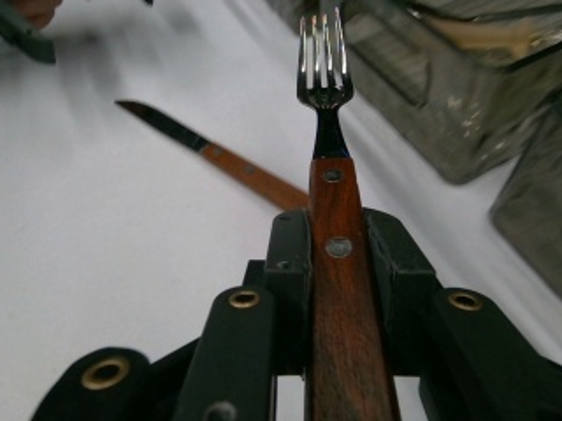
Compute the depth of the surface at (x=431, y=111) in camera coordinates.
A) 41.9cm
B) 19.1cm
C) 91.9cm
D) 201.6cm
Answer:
B) 19.1cm
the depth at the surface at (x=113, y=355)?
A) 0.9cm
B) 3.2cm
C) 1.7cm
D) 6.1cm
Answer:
D) 6.1cm
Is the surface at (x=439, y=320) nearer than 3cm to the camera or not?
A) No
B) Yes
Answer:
A) No
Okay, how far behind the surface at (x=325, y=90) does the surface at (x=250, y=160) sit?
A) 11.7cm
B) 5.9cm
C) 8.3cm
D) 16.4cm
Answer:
C) 8.3cm
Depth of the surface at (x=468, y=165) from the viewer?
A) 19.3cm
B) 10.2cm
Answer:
A) 19.3cm
